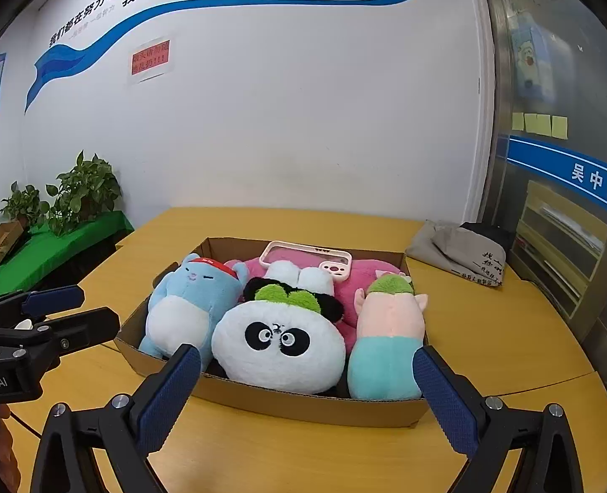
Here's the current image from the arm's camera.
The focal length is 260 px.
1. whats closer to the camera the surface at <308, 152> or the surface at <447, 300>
The surface at <447, 300>.
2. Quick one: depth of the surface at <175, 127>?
917 mm.
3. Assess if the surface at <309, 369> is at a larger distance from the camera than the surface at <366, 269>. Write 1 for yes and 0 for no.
0
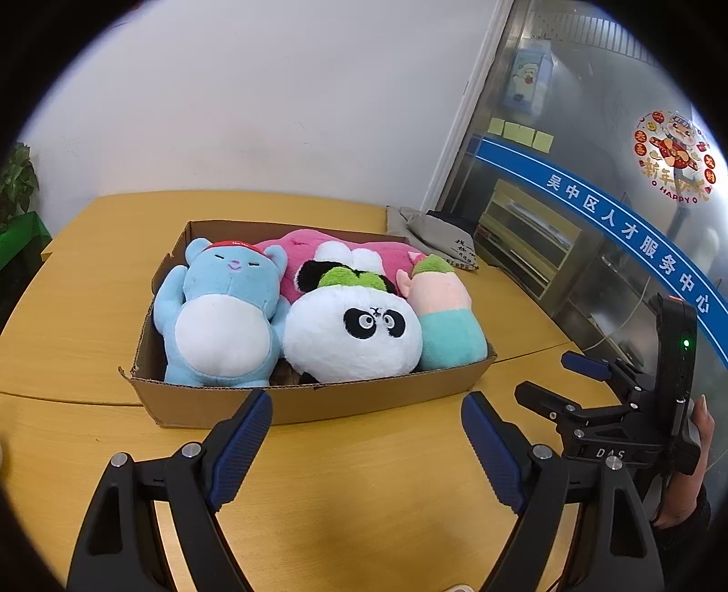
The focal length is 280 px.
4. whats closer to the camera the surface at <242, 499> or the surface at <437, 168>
The surface at <242, 499>.
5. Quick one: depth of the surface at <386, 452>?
296 mm.
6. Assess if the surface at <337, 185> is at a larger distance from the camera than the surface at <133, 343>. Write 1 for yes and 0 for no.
1
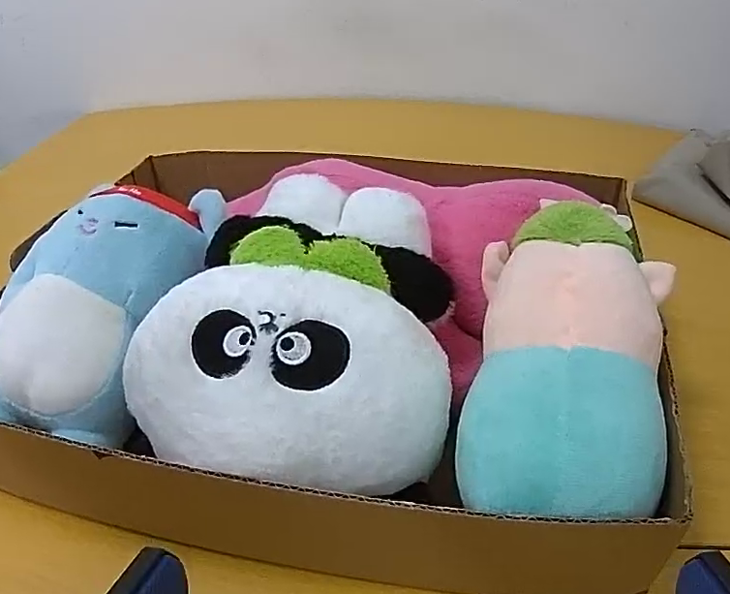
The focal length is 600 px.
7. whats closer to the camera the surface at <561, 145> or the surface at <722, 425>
The surface at <722, 425>.
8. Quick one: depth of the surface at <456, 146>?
767 mm.
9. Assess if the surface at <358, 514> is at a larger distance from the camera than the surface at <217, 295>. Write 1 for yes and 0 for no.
0
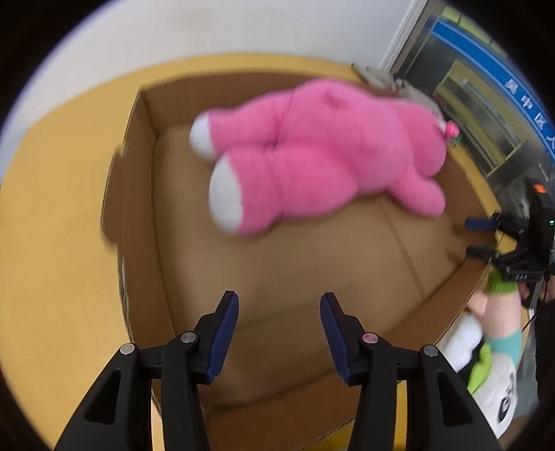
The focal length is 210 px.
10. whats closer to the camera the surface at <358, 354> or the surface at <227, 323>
The surface at <358, 354>.
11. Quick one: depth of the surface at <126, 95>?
296 mm.
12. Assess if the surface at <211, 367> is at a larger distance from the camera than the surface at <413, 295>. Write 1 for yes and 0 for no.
0
